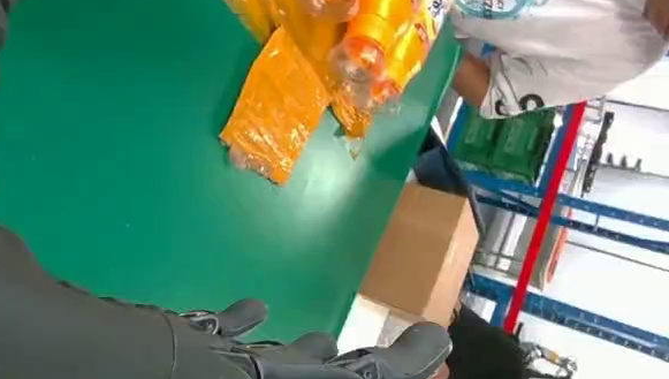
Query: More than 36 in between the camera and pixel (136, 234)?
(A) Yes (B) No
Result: B
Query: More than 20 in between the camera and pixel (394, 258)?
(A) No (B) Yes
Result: B
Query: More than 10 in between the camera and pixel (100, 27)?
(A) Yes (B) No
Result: A
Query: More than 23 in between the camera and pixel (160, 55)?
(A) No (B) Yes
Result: A
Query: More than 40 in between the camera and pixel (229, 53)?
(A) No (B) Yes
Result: A
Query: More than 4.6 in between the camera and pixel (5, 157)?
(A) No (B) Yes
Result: B
